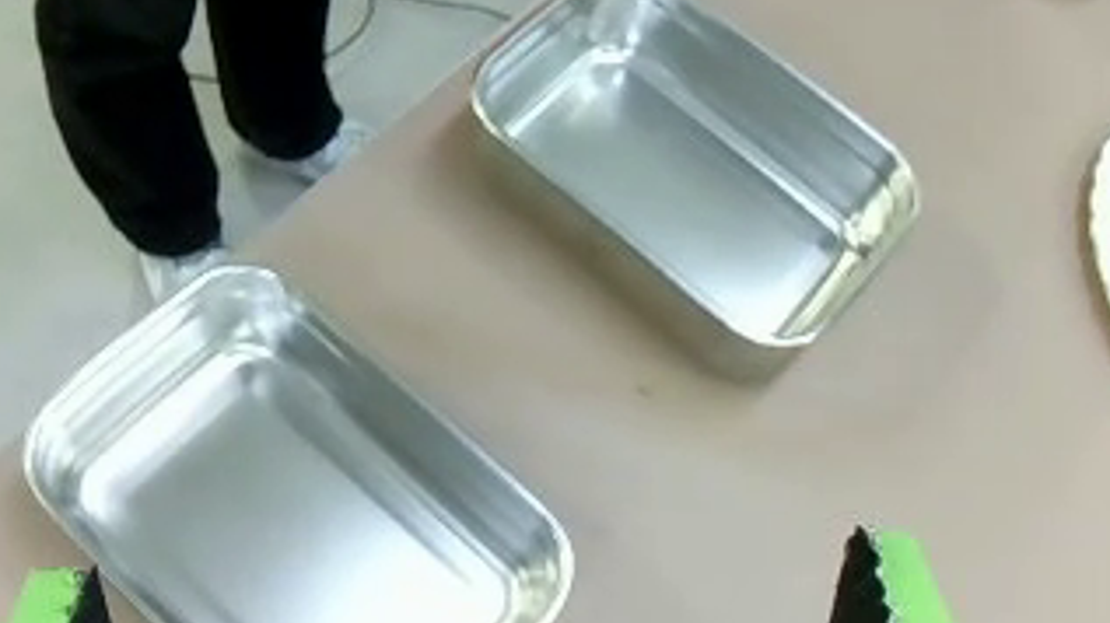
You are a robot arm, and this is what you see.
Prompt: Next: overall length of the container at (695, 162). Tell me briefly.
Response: 7.5 inches or so.

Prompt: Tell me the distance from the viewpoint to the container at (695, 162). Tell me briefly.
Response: Roughly 23.2 inches.

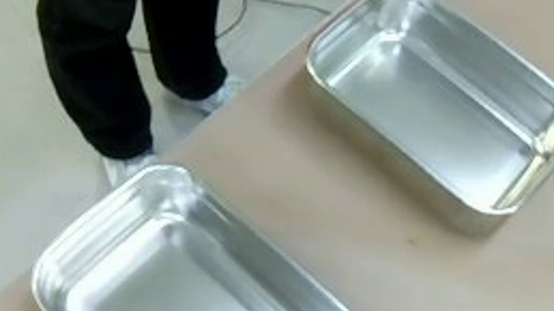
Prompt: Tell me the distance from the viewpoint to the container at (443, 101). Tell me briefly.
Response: Roughly 23.2 inches.

